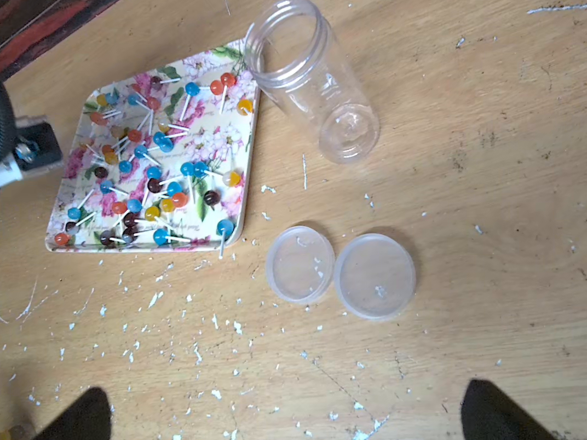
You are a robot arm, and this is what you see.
> Is 'go left' good advice for getting the gripper to the lid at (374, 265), judging by the camera view?
Options: yes | no
no
> If the image gets a direction arrow showing which way the lid must move to reach the gripper, does it point right or left?
Options: left | right
left
